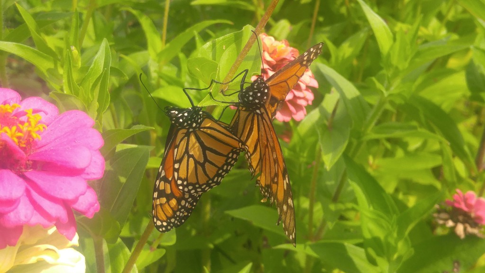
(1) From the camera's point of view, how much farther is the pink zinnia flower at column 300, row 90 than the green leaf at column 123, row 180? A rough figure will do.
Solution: By about 2 in.
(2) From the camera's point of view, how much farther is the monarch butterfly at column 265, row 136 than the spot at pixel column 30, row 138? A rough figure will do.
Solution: By about 2 in.
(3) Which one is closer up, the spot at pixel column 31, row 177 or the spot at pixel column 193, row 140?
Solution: That's the spot at pixel column 31, row 177.
